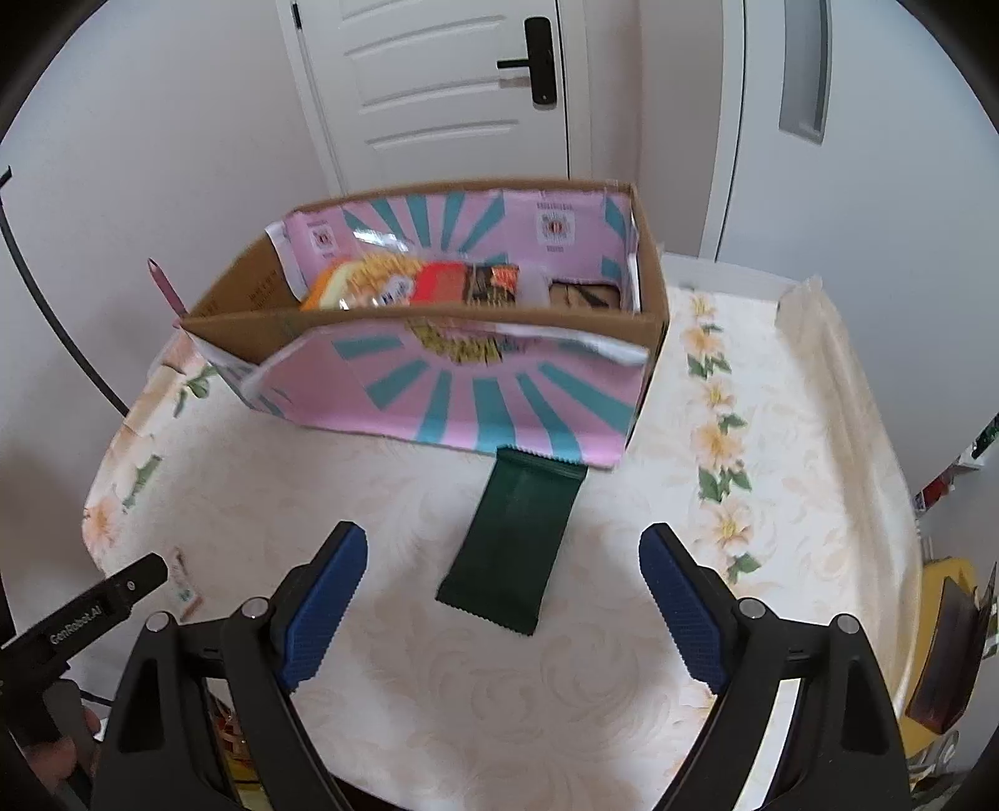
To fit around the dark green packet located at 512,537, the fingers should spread 48 millimetres.
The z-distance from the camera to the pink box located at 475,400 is 199 millimetres.
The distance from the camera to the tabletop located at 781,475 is 197 millimetres.
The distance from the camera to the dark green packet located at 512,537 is 192 millimetres.
